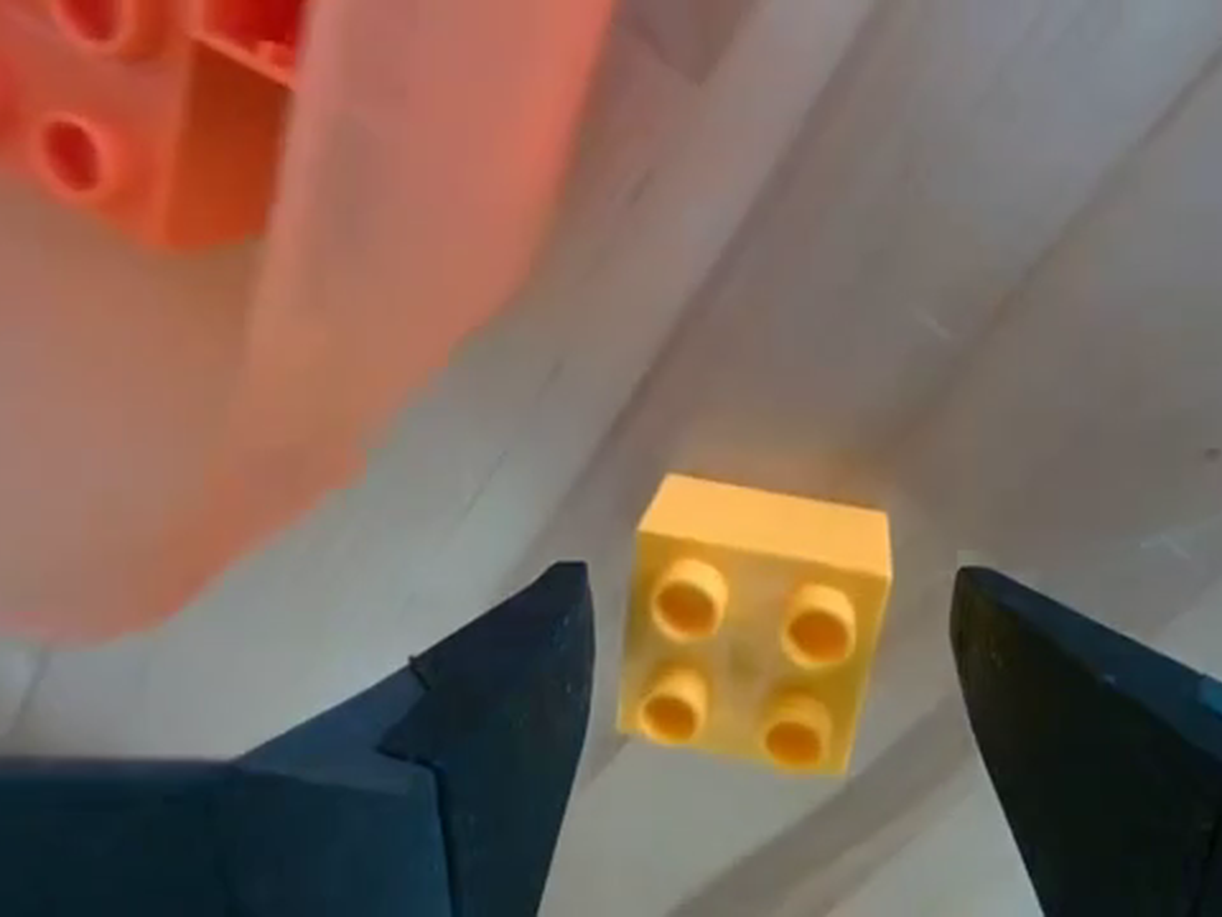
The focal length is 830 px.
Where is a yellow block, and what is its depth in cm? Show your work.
Pixel: (754, 625)
Edges: (729, 754), (775, 494)
Size in the image = √((775 - 729)² + (754 - 494)²) = 264 px
Actual size ≈ 3.5 cm
Depth = focal length · actual size / size in the image = 830 · 3.5 / 264 = 11.0 cm
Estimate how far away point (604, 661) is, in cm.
13.4
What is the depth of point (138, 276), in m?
0.118
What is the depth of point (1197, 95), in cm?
9.4
